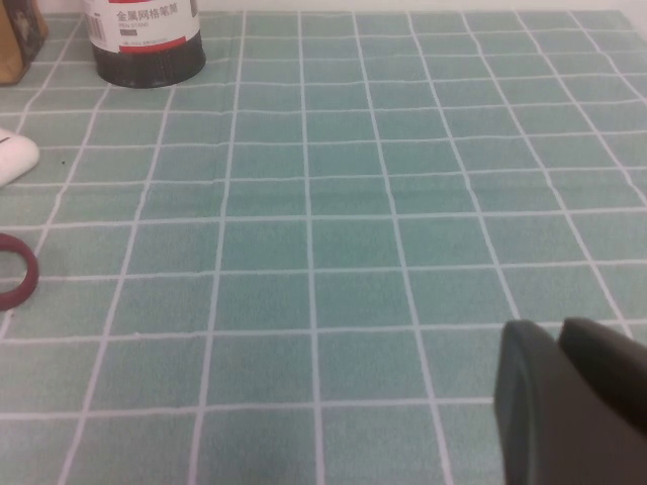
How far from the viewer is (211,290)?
0.997 ft

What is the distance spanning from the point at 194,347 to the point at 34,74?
0.30 metres

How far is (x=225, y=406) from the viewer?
0.839ft

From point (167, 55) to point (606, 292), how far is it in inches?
13.04

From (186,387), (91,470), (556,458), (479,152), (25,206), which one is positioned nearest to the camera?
(556,458)

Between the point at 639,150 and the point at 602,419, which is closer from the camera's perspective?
the point at 602,419

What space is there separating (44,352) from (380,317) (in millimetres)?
154

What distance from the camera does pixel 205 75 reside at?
47.0 centimetres

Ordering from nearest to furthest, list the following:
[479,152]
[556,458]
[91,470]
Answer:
1. [556,458]
2. [91,470]
3. [479,152]

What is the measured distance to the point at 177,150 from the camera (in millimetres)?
394

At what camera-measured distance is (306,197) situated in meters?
0.36

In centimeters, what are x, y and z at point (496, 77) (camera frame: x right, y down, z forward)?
(14.3, -13.5, 48.0)

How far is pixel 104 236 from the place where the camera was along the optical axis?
331mm

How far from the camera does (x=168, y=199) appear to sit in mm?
356

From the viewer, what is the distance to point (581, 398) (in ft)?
0.28

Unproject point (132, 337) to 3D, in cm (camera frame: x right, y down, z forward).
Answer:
(-8.4, 4.1, 28.1)

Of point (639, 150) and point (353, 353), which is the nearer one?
point (353, 353)

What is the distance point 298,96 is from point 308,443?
0.921 feet

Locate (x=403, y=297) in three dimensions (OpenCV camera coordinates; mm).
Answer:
(45, 24, 304)

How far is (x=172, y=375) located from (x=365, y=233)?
5.23 inches

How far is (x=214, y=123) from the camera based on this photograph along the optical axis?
419 millimetres

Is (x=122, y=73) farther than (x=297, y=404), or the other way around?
(x=122, y=73)
